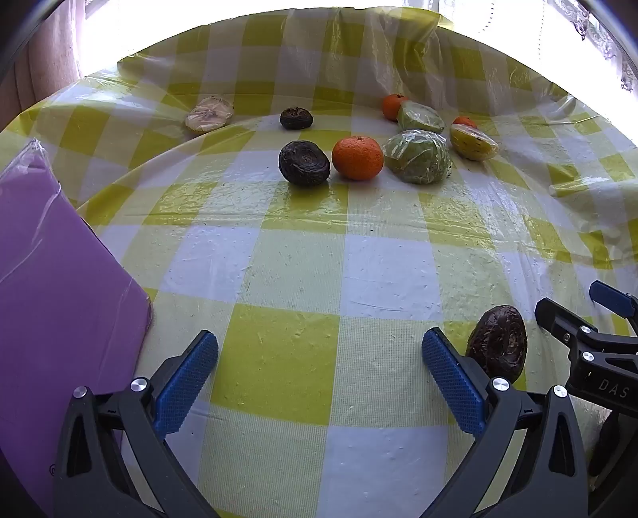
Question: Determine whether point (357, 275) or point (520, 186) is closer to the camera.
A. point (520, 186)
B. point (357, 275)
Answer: B. point (357, 275)

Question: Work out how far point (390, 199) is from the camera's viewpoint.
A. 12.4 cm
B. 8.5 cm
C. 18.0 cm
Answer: C. 18.0 cm

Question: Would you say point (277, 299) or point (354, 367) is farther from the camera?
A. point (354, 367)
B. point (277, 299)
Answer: B. point (277, 299)

